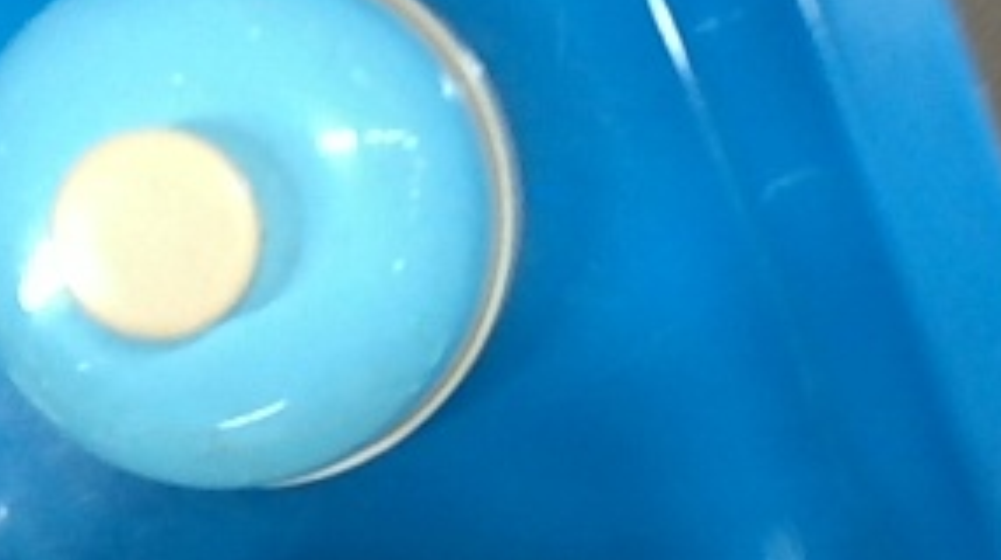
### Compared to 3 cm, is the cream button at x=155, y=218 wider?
No.

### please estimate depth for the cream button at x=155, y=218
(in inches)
4.9

